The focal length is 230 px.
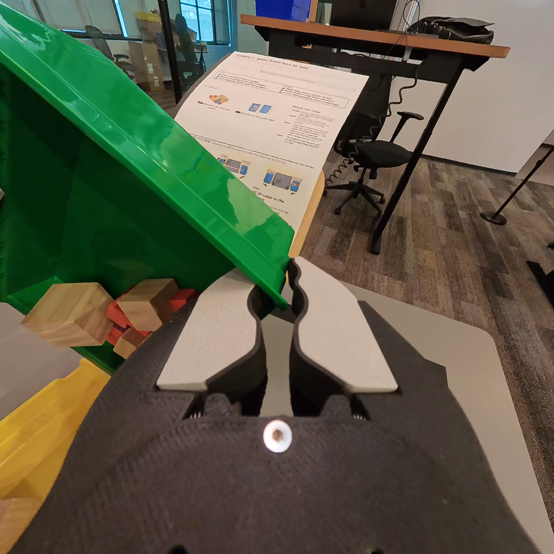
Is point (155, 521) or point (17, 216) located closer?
point (155, 521)

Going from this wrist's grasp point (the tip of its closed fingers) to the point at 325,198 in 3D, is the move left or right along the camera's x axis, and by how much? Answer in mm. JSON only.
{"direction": "right", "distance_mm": 511}

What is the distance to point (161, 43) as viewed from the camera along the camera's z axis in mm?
4660

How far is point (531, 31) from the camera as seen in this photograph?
2.616m

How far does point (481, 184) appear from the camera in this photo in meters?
3.184

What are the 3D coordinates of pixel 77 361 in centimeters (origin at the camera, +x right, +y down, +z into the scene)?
(-36.0, 15.3, 42.0)

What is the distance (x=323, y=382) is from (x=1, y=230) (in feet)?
0.924

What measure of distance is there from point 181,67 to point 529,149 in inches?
240.05

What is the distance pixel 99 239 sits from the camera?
0.228 m

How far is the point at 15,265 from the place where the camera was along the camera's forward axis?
21.8 centimetres

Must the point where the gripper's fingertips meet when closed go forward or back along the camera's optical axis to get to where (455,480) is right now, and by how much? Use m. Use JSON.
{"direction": "back", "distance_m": 0.098}

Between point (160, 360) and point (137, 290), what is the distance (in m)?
0.179

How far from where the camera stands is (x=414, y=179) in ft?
10.099

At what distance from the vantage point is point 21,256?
0.218 meters

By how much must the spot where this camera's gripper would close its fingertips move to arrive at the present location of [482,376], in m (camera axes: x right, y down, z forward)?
(0.419, 0.212, 0.331)

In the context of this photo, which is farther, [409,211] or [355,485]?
[409,211]

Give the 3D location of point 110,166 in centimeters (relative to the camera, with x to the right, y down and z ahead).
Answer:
(-13.3, -8.8, 18.5)

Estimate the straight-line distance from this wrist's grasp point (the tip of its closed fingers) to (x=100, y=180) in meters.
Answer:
0.174

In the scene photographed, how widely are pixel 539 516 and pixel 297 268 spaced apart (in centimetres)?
54.8

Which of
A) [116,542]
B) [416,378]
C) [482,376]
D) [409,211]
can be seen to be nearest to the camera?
[116,542]

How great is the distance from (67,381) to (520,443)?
71.2cm

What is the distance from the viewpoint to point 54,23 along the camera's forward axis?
3747mm

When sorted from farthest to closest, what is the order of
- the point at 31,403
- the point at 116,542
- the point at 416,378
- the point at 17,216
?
the point at 31,403 → the point at 17,216 → the point at 416,378 → the point at 116,542

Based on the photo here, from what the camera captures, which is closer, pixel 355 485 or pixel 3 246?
pixel 355 485

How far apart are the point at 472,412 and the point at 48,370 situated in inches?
29.88

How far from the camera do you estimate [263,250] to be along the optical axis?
11.9 cm

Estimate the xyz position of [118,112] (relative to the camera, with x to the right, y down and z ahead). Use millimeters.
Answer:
(-71, -74, 105)
